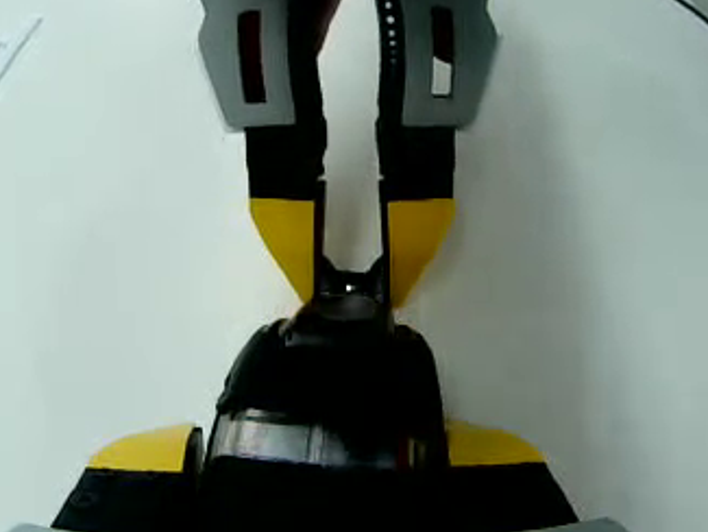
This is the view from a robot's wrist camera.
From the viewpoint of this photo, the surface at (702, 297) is 0.16 m away.
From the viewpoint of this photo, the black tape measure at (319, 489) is 0.07 m away.
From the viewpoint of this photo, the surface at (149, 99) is 0.23 m away.
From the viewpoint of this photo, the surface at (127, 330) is 0.17 m away.
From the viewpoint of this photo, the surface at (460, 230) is 0.18 m away.
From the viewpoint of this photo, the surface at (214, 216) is 0.19 m away.
